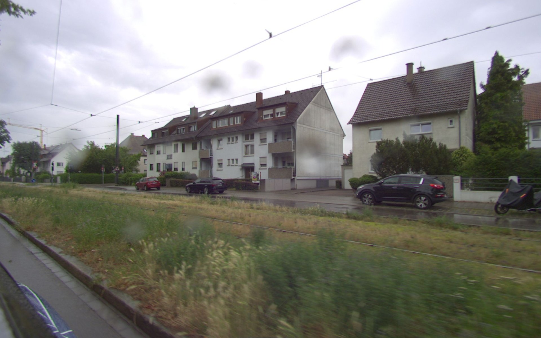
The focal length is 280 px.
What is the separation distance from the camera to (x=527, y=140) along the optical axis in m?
22.0

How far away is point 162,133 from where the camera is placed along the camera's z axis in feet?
156

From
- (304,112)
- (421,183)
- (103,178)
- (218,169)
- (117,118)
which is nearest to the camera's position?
(421,183)

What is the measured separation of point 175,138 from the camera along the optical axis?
44.6m

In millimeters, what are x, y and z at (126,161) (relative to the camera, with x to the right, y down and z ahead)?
(-31100, -1419, 62382)

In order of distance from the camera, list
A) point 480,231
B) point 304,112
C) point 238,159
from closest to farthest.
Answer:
point 480,231
point 304,112
point 238,159

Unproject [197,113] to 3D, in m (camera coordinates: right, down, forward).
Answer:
(-11.51, -8.83, 46.71)

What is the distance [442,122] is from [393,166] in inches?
290

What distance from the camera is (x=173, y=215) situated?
11.2 m

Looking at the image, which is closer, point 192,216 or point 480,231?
point 480,231

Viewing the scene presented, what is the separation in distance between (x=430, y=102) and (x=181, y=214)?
68.7ft

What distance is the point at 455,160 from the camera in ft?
60.5

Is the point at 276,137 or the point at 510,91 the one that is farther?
the point at 276,137

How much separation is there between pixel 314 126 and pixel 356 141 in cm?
779

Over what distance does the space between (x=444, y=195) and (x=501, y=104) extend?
15.7 meters

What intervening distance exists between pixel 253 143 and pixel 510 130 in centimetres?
2381

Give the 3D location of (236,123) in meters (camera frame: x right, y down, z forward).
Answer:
(-3.88, -5.69, 37.06)

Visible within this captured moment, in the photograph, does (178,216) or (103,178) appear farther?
(103,178)

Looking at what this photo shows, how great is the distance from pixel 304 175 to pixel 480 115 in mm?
16584

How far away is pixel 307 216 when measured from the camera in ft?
37.7

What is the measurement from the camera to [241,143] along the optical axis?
34960 mm

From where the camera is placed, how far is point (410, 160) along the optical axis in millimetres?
16791

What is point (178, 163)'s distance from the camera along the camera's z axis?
42.5m
